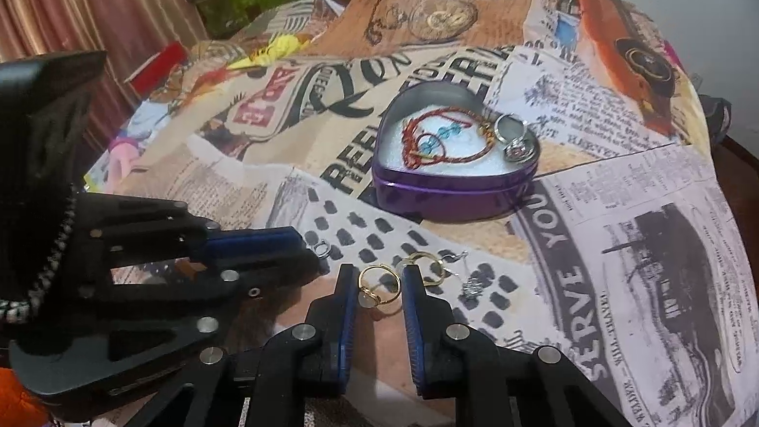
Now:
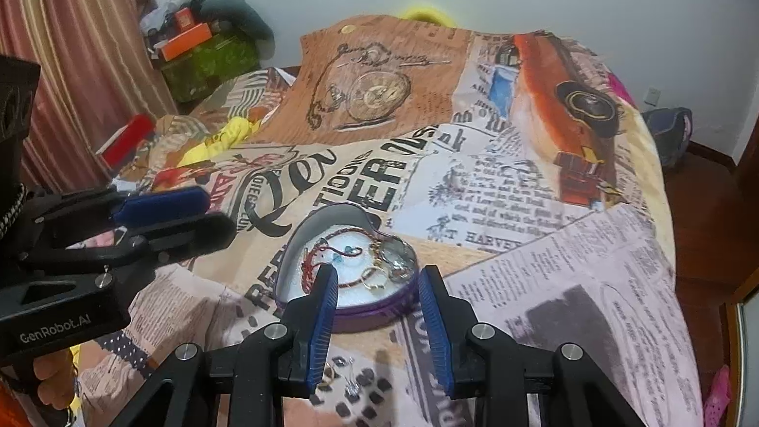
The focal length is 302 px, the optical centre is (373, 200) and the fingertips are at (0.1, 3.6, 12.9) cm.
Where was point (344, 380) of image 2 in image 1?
[456, 279]
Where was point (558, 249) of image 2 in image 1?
[651, 167]
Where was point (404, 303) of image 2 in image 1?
[518, 193]
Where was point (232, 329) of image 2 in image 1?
[304, 215]
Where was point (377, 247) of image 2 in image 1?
[489, 127]
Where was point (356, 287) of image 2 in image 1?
[466, 163]
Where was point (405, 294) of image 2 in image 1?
[520, 180]
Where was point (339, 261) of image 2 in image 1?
[445, 136]
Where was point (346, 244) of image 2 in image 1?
[452, 121]
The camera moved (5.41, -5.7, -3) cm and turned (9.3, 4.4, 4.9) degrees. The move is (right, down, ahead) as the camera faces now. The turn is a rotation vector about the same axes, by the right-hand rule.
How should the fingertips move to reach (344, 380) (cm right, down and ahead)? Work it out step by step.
Same point in image 1: (456, 279)
Lens distortion: too large to triangulate
Depth ≈ 16.8 cm
Right of the camera ≈ -1.9 cm
Down from the camera ≈ 11.6 cm
Offset = (right, down, depth) - fingertips = (-1.9, 11.6, 16.8) - (0.1, 3.6, 12.9) = (-2.0, 8.0, 3.9) cm
If I closed now, would that point be between the fingertips? no
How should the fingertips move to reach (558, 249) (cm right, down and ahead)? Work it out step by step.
Same point in image 1: (651, 167)
Lens distortion: too large to triangulate
Depth ≈ 21.1 cm
Right of the camera ≈ 15.2 cm
Down from the camera ≈ 4.0 cm
Offset = (right, down, depth) - fingertips = (15.2, 4.0, 21.1) - (0.1, 3.6, 12.9) = (15.1, 0.4, 8.2) cm
If I closed now, would that point be between the fingertips? no
